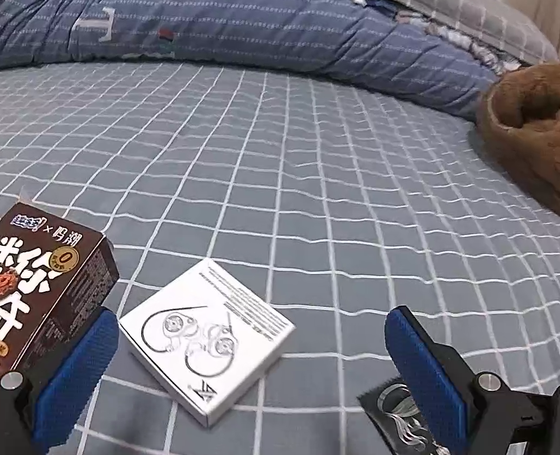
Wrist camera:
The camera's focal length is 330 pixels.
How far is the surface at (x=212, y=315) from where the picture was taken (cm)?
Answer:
around 17.3 centimeters
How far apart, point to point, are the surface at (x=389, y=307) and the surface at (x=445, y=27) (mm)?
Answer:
around 783 millimeters
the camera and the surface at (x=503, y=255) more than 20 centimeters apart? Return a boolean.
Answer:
true
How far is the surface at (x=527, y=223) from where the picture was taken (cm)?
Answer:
around 37.6 centimeters
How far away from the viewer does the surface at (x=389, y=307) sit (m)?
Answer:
around 0.243 meters
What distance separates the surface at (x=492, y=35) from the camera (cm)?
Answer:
around 63.7 centimeters
